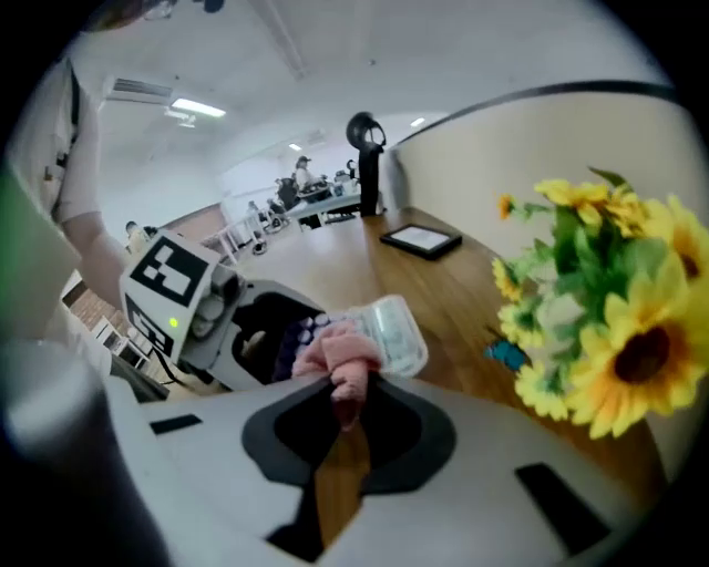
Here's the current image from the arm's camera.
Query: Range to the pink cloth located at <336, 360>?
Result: It's about 9.3 centimeters away.
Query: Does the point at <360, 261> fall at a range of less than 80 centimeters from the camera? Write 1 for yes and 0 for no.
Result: 1
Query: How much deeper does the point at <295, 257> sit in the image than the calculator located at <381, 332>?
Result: Something like 29.0 centimeters.
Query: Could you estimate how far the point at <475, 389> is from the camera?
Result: Maybe 11.6 centimeters.
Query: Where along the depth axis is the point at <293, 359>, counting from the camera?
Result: It's about 15.6 centimeters away.
